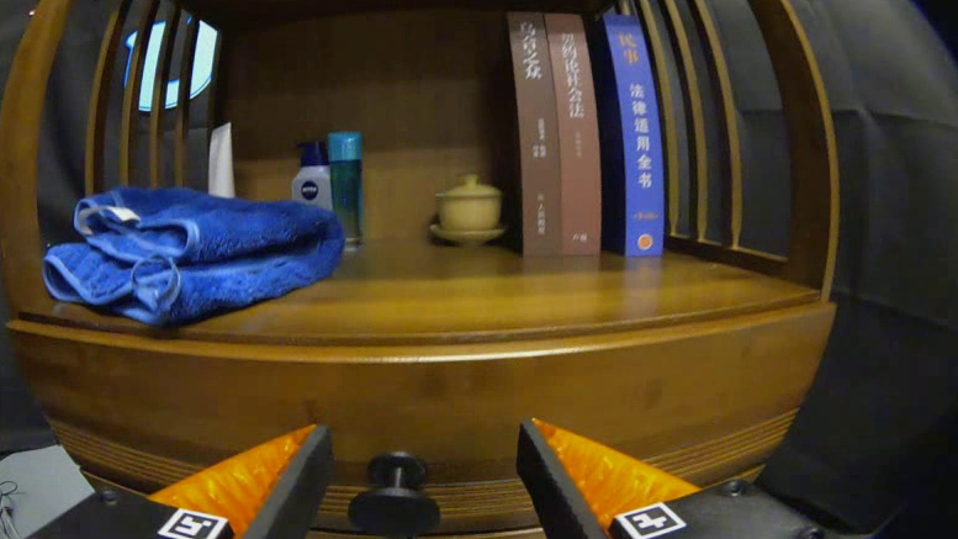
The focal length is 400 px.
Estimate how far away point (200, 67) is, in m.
0.421
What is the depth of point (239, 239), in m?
0.219
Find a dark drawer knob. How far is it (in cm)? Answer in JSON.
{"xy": [393, 495], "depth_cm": 13.4}
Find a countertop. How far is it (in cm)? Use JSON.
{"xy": [490, 291], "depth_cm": 23.5}
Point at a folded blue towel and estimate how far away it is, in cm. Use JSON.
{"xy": [194, 250], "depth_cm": 19.2}
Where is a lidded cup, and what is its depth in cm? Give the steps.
Position in the image: (470, 209)
Edges: (435, 213), (500, 208)
Apparent size = sqrt((500 - 435)**2 + (213 - 208)**2) = 65 px
Real size ~ 6.8 cm
Depth = focal length * real size / apparent size = 400 * 6.8 / 65 = 41.8 cm
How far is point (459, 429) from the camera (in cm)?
16.5
